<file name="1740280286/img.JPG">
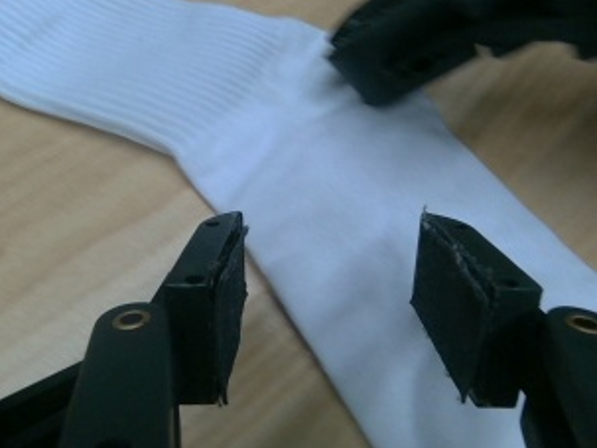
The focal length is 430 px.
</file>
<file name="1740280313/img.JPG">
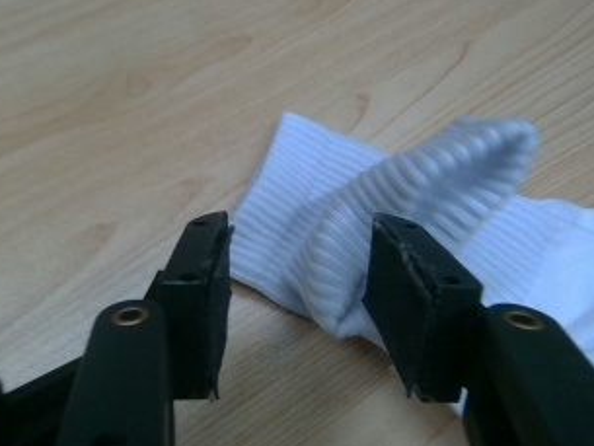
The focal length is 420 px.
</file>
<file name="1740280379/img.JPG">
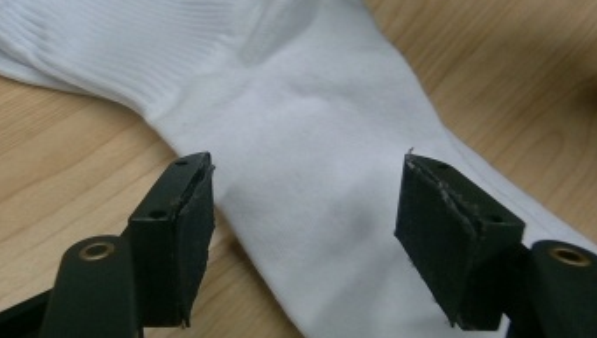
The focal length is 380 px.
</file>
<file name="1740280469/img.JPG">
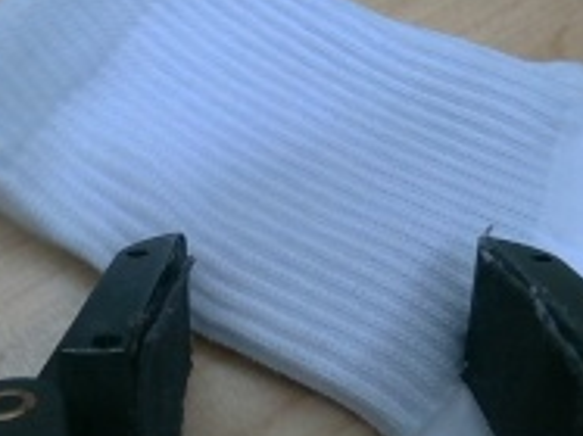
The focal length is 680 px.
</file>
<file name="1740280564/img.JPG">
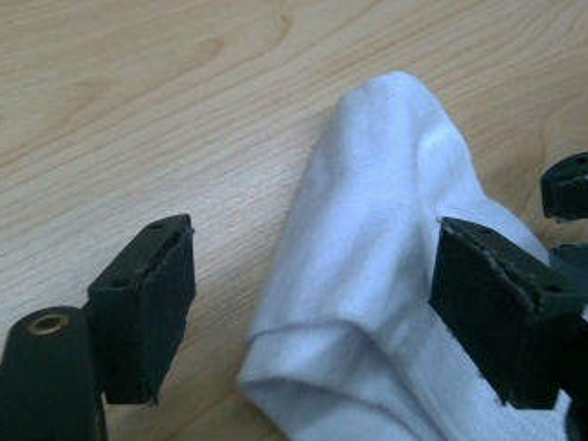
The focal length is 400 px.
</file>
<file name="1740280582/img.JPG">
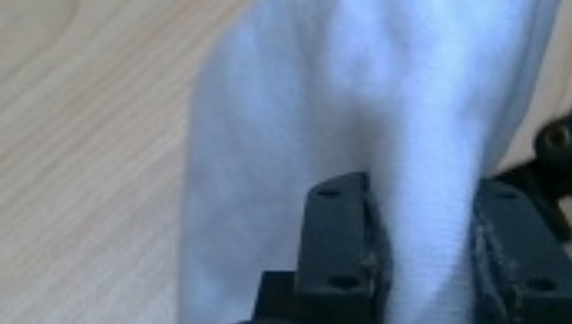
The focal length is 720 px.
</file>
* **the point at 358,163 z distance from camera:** 4.0 inches
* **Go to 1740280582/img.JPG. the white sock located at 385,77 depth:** 3.8 inches
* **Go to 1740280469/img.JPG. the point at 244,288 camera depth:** 3.8 inches
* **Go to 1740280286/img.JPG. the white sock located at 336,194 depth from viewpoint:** 5.2 inches
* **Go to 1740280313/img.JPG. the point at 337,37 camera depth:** 8.0 inches
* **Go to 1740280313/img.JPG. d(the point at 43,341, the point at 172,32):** 5.8 inches
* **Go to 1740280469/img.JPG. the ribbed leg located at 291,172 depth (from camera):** 4.2 inches
